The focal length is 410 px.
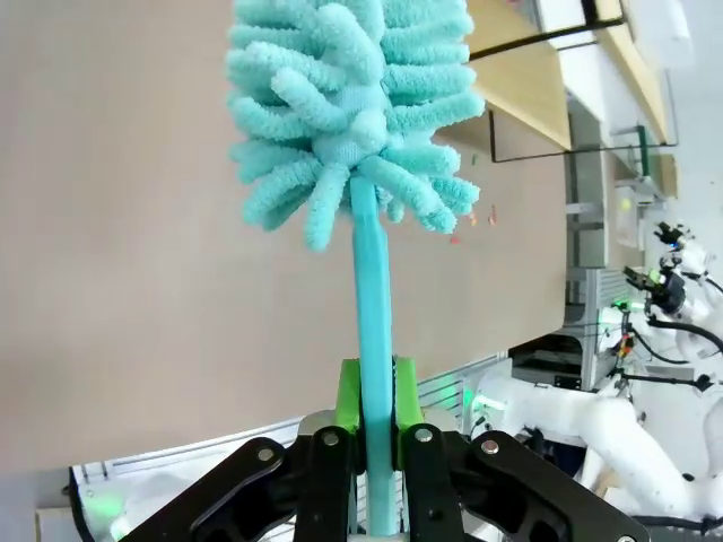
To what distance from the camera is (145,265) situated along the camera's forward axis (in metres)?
0.36

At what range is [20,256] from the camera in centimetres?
27.4

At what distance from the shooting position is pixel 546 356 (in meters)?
2.55

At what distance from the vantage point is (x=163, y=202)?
1.203 feet

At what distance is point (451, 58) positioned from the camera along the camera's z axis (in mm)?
109

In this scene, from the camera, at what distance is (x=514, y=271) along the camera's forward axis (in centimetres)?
82.1

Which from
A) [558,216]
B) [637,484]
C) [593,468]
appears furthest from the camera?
[593,468]

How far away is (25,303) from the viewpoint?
27.8 cm

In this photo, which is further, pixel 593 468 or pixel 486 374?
pixel 593 468

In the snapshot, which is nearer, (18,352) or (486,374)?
(18,352)

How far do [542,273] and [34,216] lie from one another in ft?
3.18

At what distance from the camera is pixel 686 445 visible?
2.71 meters

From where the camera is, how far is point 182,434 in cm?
38.3

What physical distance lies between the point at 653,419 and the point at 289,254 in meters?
4.01

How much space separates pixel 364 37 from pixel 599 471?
8.149 feet

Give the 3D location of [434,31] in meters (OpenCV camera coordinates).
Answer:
(0.021, -0.072, 0.104)

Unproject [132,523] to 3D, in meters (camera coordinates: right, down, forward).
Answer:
(-0.312, 0.334, 0.421)

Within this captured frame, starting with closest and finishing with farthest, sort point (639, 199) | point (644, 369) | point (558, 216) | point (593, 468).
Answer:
point (558, 216), point (593, 468), point (639, 199), point (644, 369)

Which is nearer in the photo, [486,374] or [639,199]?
[486,374]

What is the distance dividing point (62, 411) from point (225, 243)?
0.797 feet

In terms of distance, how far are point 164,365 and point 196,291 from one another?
82 mm

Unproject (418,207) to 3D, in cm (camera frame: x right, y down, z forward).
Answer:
(1.5, -1.8, 10.7)

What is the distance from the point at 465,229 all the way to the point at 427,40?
0.61 meters
